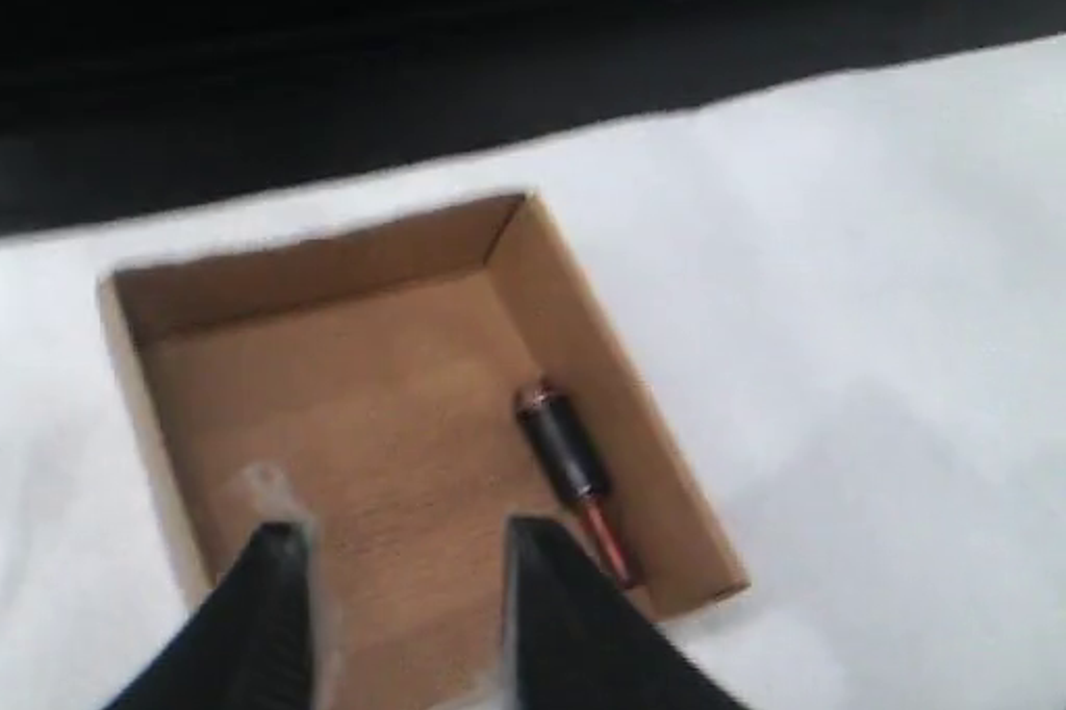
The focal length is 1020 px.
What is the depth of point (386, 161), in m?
0.430
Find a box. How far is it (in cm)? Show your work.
Location: (327, 377)
Edge pixels: (329, 238), (496, 662)
Size in pixels = sqrt((496 - 329)^2 + (662 - 238)^2) = 456 px
True size: about 15.1 cm
Distance = focal length * true size / size in pixels = 1020 * 15.1 / 456 = 33.8 cm
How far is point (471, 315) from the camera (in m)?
0.395
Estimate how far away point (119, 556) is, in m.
0.325
